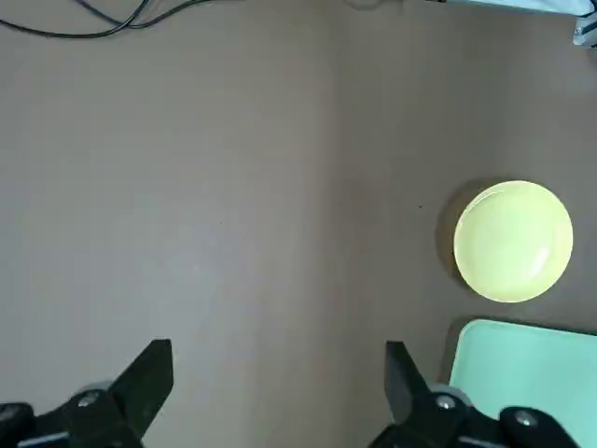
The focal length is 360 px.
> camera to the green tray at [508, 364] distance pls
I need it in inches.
22.6 inches
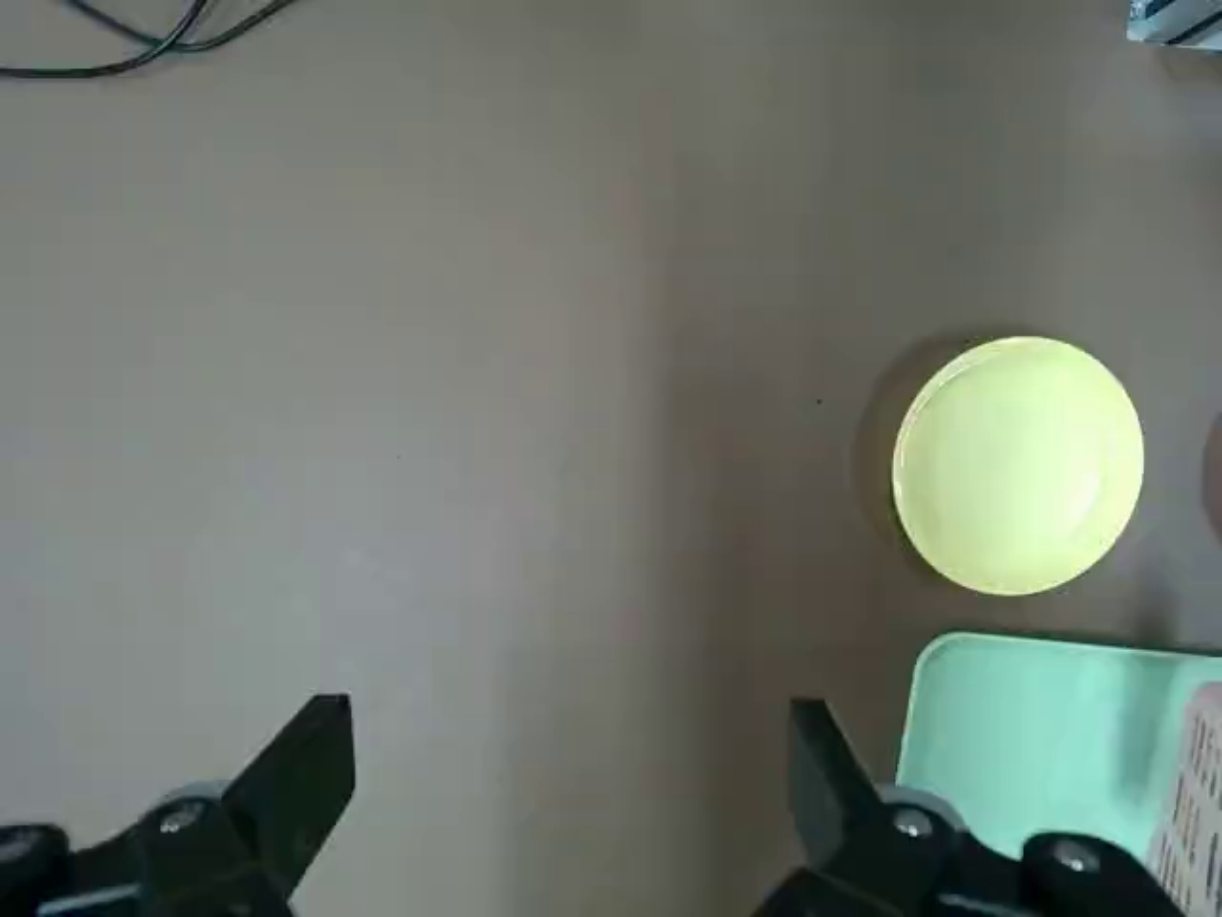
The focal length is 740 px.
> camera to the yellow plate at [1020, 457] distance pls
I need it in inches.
21.2 inches
